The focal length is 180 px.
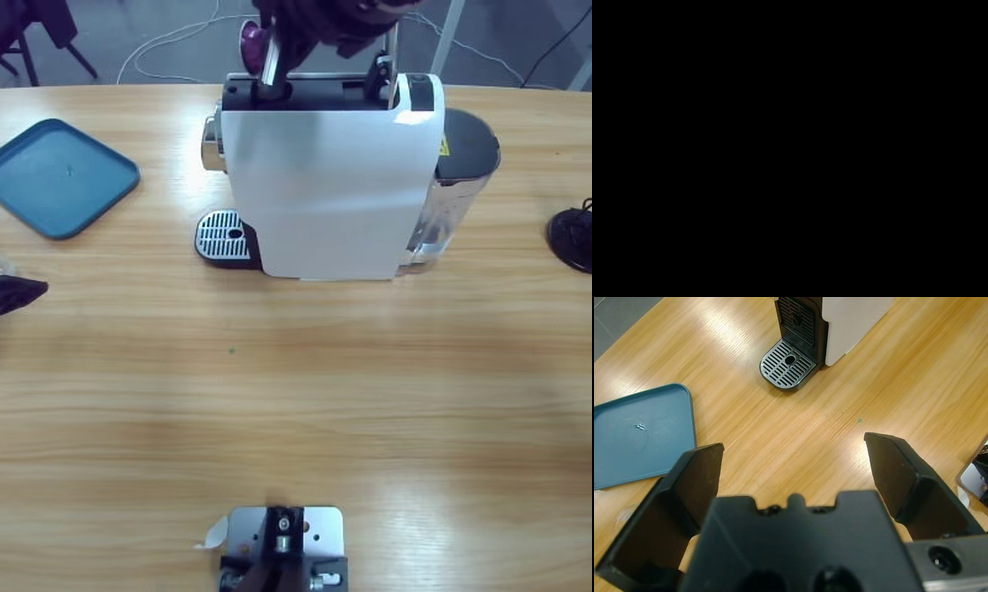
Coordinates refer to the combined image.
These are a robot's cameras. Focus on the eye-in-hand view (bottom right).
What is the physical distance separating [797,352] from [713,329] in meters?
0.201

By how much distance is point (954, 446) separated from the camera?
0.946 ft

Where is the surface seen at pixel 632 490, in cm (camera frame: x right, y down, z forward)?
(-29.0, 6.2, 32.2)

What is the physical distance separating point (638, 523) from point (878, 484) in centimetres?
11.0

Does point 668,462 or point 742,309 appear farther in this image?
point 742,309

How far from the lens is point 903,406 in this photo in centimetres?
30.8

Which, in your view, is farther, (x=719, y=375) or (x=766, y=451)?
(x=719, y=375)

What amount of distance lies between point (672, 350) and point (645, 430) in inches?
6.93

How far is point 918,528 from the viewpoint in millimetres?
80

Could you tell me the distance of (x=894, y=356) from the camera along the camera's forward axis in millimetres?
327

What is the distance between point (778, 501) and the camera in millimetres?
296

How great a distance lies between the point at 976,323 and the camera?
1.068 feet

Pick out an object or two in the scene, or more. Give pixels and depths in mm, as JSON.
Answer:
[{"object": "round grey perforated drip tray", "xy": [788, 364], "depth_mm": 314}]

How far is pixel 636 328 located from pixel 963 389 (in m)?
0.676

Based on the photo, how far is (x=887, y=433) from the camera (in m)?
0.302

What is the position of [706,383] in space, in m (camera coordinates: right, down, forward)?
(-0.169, -0.141, 0.352)

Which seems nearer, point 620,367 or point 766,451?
point 766,451

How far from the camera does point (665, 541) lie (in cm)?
7.2
